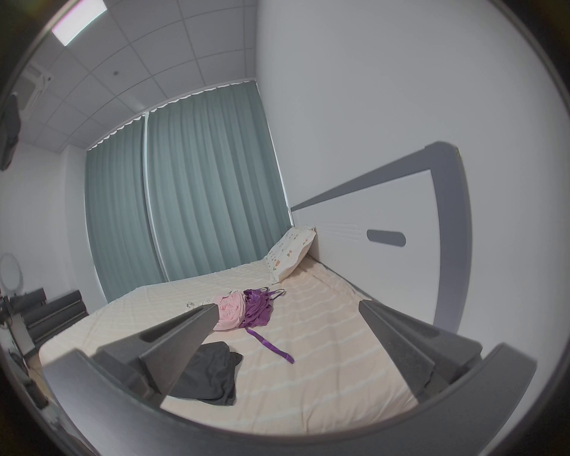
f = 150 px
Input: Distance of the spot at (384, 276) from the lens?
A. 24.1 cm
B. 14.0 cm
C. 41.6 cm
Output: C. 41.6 cm
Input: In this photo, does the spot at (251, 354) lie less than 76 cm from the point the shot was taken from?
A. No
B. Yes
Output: B. Yes
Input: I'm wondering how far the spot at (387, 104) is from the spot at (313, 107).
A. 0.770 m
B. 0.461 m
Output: B. 0.461 m
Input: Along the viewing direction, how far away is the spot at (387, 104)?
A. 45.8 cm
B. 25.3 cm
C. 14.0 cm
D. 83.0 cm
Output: B. 25.3 cm
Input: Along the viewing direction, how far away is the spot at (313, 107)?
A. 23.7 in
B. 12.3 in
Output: A. 23.7 in
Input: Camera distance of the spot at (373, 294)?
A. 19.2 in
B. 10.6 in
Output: A. 19.2 in
